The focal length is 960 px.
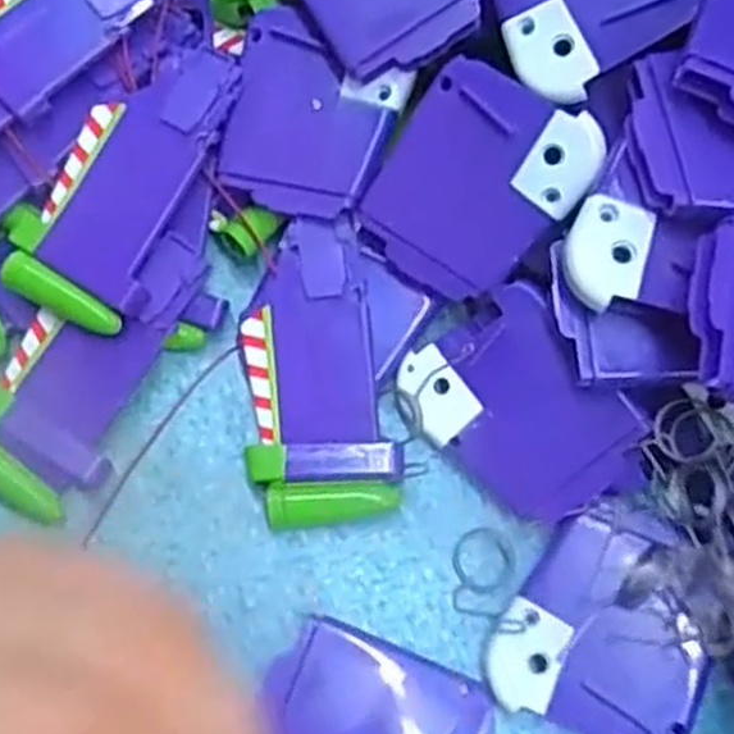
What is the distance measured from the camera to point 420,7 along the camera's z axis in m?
0.266

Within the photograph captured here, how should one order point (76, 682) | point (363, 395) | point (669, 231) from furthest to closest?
1. point (363, 395)
2. point (669, 231)
3. point (76, 682)

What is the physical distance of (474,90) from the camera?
0.263 m

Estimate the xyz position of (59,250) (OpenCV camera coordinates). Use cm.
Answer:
(-9.0, -3.4, 27.5)

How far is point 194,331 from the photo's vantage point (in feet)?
0.951

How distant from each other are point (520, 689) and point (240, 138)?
6.85 inches

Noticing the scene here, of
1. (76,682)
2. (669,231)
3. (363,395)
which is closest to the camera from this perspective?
(76,682)

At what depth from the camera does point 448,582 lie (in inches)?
11.00

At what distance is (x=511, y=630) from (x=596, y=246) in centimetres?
10.5

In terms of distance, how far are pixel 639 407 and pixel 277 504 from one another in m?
0.105

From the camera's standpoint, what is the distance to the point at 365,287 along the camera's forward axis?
28.5cm

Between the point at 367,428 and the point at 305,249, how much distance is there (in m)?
0.057

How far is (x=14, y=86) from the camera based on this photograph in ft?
0.917

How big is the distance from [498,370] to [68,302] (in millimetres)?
125

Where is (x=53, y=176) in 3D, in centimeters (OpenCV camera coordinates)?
(-9.5, -5.8, 28.4)

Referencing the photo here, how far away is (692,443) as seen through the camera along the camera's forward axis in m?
0.268

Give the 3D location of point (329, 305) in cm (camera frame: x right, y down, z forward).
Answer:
(-1.1, -1.8, 28.2)

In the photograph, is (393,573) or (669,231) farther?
(393,573)

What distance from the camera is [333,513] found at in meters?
0.273

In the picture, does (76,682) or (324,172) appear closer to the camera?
(76,682)

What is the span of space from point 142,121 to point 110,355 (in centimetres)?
7.1

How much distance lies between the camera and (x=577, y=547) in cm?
27.3
